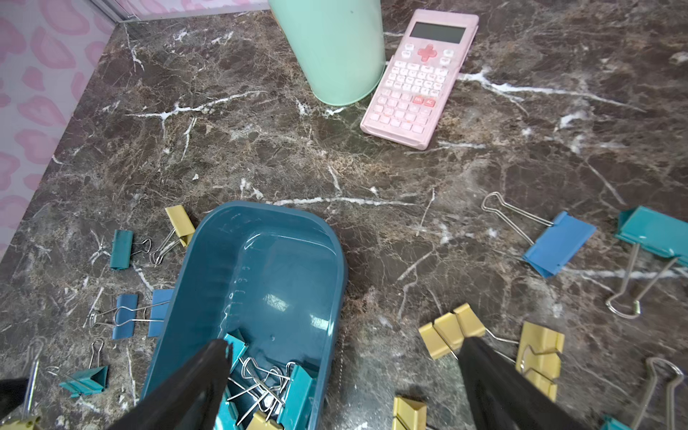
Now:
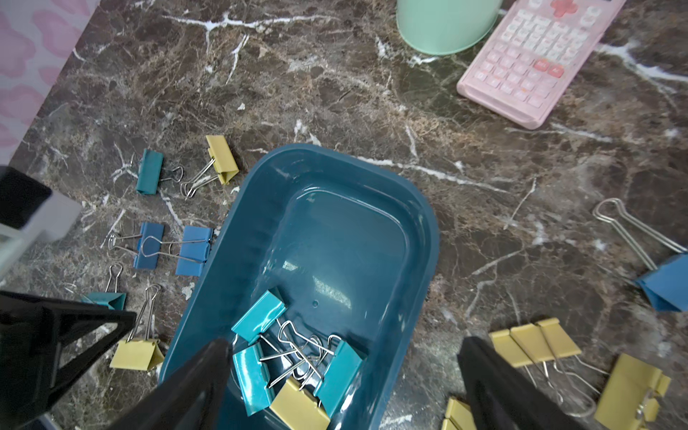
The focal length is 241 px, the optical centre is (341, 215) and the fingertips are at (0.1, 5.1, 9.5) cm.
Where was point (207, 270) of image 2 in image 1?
[165, 325]
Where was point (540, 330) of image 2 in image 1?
[456, 317]
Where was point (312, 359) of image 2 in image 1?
[275, 389]
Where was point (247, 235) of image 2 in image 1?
[202, 288]
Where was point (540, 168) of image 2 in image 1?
[436, 179]
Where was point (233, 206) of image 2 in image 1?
[183, 266]
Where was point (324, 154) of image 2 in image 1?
[251, 207]
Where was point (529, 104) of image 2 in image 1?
[414, 132]
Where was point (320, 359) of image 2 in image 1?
[281, 388]
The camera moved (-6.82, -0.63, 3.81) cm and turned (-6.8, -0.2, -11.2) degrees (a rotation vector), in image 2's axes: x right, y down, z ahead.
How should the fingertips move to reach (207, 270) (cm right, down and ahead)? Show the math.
Match in image 1: (165, 325)
Lens distortion: small
Without the rotation = (165, 325) rotated by (6.8, 0.2, 11.2) degrees = (158, 258)
Parallax in x = 158 − 207 = -49 px
Pixels from centre = 158 − 341 = -183 px
Depth = (focal length × move right − pixels from centre × move ahead) ÷ parallax = (241 × (-6.82) − (-183) × 3.81) ÷ (-49) = (-1643.62 − (-697.23)) ÷ (-49) = -946.39 ÷ (-49) = 19.3 cm
Right of the camera ≈ -10.8 cm
Down from the camera ≈ 4.0 cm
From the fingertips = (right, down, depth) − fingertips = (-10.8, 4.0, 19.3) − (0.1, 5.1, 9.5) = (-10.9, -1.1, 9.8) cm
Between the fingers? no
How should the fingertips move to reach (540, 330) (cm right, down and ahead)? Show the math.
Match in image 1: (456, 317)
Lens distortion: small
Without the rotation = (456, 317) rotated by (6.8, 0.2, 11.2) degrees = (433, 304)
Parallax in x = 433 − 540 = -107 px
Pixels from centre = 433 − 341 = 92 px
Depth = (focal length × move right − pixels from centre × move ahead) ÷ parallax = (241 × (-6.82) − 92 × 3.81) ÷ (-107) = (-1643.62 − 350.52) ÷ (-107) = -1994.14 ÷ (-107) = 18.6 cm
Right of the camera ≈ 15.4 cm
Down from the camera ≈ 8.2 cm
From the fingertips = (right, down, depth) − fingertips = (15.4, 8.2, 18.6) − (0.1, 5.1, 9.5) = (15.3, 3.1, 9.1) cm
Between the fingers? no
